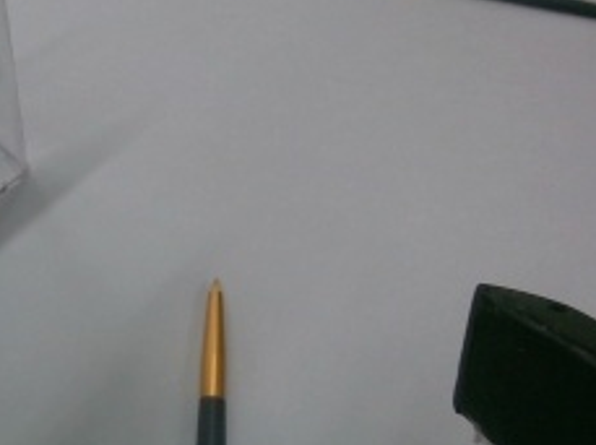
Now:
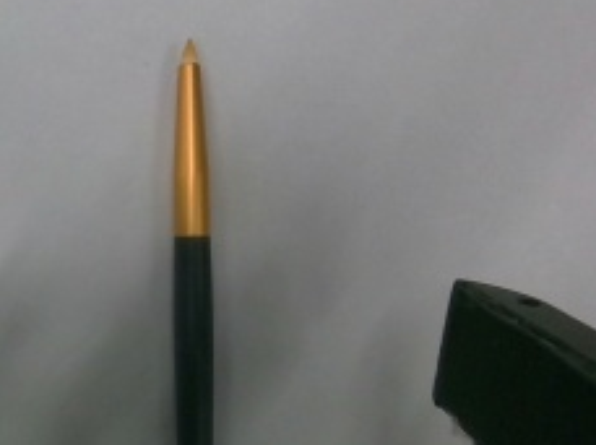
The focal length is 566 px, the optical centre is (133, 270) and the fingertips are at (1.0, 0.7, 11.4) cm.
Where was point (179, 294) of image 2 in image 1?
[201, 439]
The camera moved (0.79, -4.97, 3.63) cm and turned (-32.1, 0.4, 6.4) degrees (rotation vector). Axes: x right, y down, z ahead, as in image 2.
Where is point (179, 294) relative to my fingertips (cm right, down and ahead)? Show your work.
Match in image 1: (201, 439)
Lens distortion: small
With the camera's turn undone = (201, 439) rotated by (32.1, -0.4, -6.4) degrees = (197, 105)
Disparity in y = 105 - 294 = -189 px
Pixels from centre = 105 - 270 = -165 px
Depth = (focal length × move down - pixels from centre × move ahead) / disparity = (566 × (-4.97) - (-165) × 3.63) / (-189) = (-2813.02 - (-598.95)) / (-189) = -2214.07 / (-189) = 11.7 cm
Right of the camera = (x - centre x) × depth / focal length = (179 - 133) × 11.7 / 566 = 1.0 cm
Down from the camera = (y - centre y) × depth / focal length = (294 - 270) × 11.7 / 566 = 0.5 cm
From the fingertips = (right, down, depth) - fingertips = (1.0, 0.5, 11.7) - (1.0, 0.7, 11.4) = (0.0, -0.2, 0.3) cm
Between the fingers? yes
